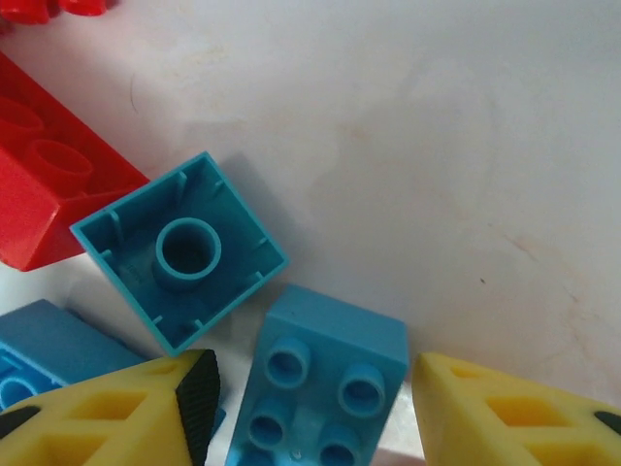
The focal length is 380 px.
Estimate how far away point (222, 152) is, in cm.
9.5
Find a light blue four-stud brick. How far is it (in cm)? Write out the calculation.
Pixel: (325, 389)
Endpoints: (250, 373), (390, 409)
Span in the image = sqrt((390 - 250)**2 + (409 - 373)**2) = 145 px
Physical span ~ 3.0 cm
Distance = focal length * physical span / span in the image = 380 * 3.0 / 145 = 7.9 cm
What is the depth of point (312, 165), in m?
0.091
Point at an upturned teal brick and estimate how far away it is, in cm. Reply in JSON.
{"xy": [179, 252], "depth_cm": 9.2}
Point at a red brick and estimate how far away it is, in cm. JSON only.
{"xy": [39, 185], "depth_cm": 7.1}
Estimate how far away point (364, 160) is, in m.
0.088
